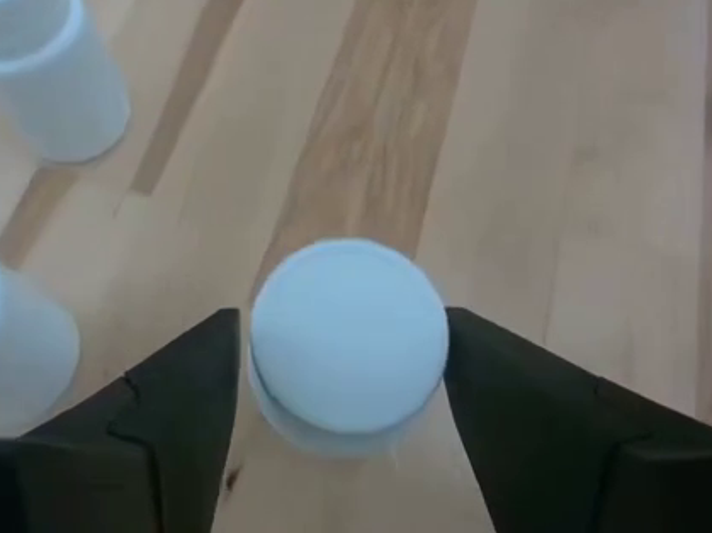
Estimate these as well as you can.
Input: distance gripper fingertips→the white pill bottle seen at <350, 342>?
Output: About 1.3 cm.
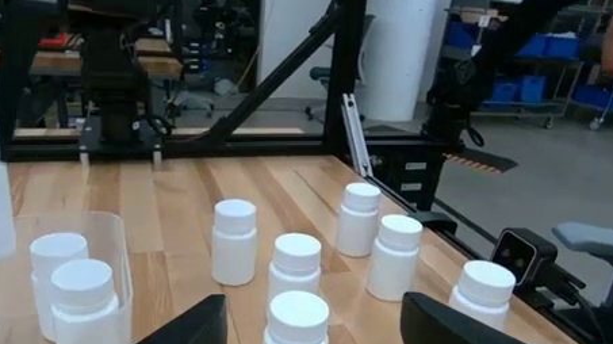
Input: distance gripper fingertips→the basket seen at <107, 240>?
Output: About 26.7 cm.
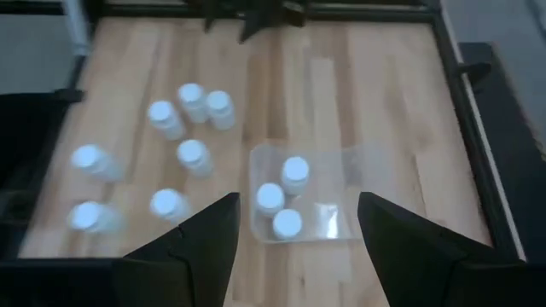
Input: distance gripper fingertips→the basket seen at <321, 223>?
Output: About 34.9 cm.
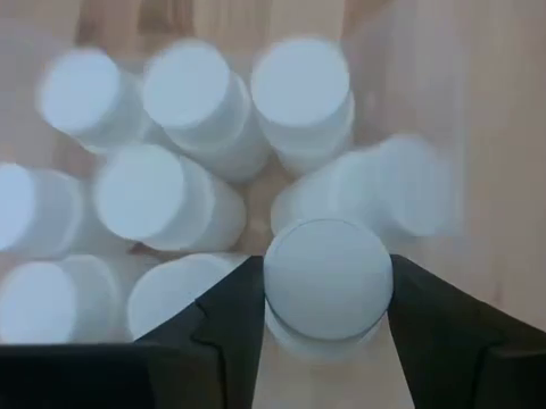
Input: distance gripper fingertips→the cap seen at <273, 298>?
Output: About 2.1 cm.
